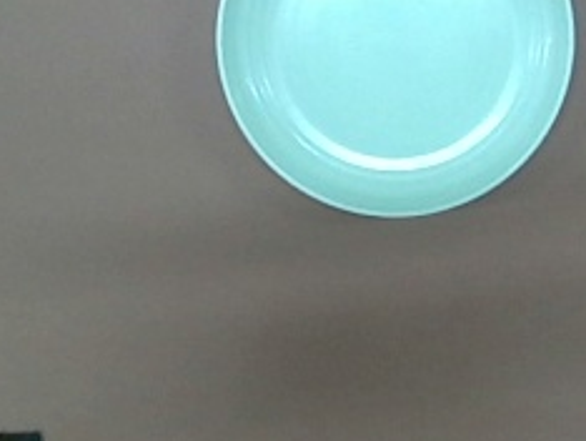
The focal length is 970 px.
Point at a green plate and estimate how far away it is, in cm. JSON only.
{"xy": [396, 6], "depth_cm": 55.4}
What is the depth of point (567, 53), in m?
0.537
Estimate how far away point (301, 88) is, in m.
0.556
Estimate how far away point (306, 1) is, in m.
0.553
